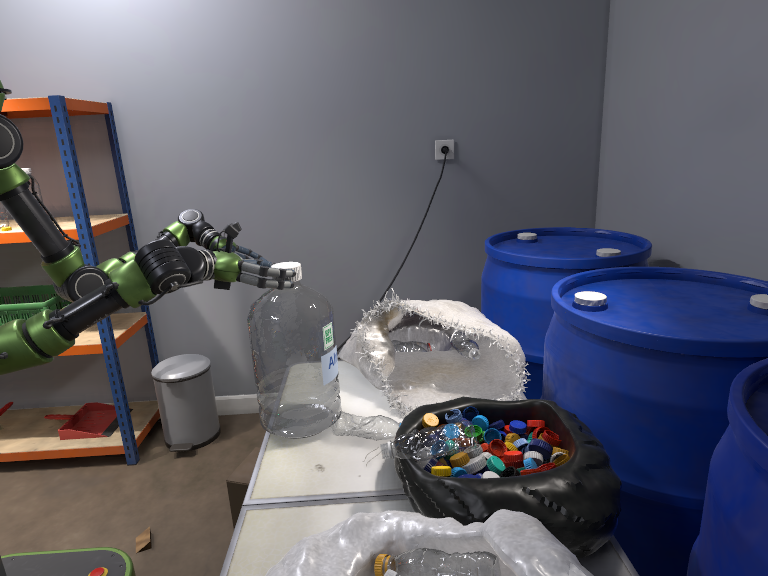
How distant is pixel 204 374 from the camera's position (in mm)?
2301

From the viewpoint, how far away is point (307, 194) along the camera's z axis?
7.675ft

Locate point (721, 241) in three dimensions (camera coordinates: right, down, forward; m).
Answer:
(1.025, -0.141, 1.576)

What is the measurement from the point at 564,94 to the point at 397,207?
876 mm

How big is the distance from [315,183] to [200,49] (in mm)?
713

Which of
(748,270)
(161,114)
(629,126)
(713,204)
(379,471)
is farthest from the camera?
(161,114)

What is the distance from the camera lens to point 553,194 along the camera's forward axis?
2387 millimetres

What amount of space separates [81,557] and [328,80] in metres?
1.894

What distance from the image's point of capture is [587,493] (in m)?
0.761

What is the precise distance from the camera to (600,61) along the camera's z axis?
2236mm

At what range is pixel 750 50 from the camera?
141.6 centimetres

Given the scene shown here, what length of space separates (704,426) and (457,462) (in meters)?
0.478

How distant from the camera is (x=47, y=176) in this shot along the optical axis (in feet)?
7.446

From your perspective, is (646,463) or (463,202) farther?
(463,202)

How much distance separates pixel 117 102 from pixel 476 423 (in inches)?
81.08

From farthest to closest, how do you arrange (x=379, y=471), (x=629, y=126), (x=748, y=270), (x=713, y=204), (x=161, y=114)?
1. (x=161, y=114)
2. (x=629, y=126)
3. (x=713, y=204)
4. (x=748, y=270)
5. (x=379, y=471)

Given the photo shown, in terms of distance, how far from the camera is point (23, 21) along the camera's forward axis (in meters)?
2.099

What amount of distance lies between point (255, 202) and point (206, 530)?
134.2 cm

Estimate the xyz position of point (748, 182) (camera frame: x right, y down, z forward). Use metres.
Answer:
(1.019, -0.295, 1.451)

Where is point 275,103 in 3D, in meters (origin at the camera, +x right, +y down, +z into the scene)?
(-0.465, -0.792, 2.226)

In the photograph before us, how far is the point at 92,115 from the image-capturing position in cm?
220.8

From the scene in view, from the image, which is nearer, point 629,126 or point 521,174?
point 629,126

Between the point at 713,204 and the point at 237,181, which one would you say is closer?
the point at 713,204
